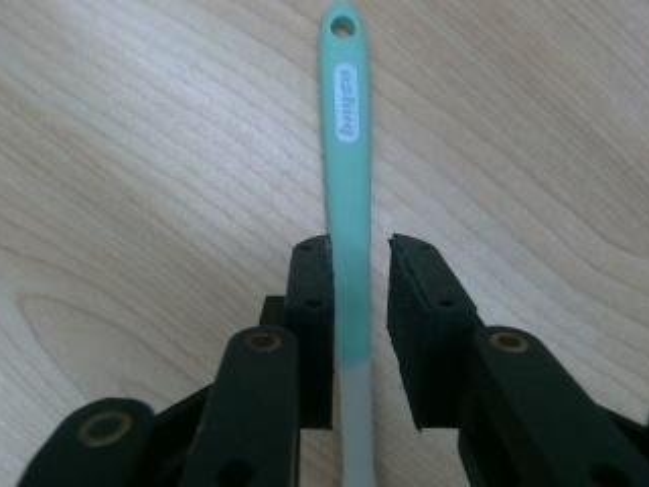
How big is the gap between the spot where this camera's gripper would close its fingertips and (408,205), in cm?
3.5

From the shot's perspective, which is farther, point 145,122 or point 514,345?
point 145,122

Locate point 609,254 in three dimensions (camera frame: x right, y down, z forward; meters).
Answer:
(0.090, 0.003, 0.139)

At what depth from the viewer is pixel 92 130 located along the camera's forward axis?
132 millimetres

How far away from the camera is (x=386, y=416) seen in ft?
0.437

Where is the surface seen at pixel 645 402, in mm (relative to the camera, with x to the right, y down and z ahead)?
(100, 50, 137)

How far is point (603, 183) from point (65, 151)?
167 mm

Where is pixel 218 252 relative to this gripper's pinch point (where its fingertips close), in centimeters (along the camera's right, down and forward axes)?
(-4.1, -0.4, 2.0)

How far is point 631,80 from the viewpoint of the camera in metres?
0.144

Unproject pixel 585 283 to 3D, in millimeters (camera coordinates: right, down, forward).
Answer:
(82, 12, 138)

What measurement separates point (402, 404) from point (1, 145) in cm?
14.3

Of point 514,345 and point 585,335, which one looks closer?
point 514,345

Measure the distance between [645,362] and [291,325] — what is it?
0.126 meters

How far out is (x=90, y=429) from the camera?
0.184ft

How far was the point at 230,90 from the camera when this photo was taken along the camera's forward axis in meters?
0.136

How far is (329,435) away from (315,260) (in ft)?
0.218

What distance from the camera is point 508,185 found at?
13.9cm

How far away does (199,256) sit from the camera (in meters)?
0.132

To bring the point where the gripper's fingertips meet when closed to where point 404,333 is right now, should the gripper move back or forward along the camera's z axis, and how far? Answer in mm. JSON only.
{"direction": "back", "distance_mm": 24}

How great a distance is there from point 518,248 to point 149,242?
0.113 meters

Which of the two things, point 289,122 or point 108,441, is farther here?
point 289,122

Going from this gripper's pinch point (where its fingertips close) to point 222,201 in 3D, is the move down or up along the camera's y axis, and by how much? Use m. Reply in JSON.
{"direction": "up", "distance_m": 0.019}

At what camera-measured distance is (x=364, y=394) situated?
0.418ft

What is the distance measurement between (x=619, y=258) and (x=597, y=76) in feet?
0.197

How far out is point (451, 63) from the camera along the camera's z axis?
0.140m
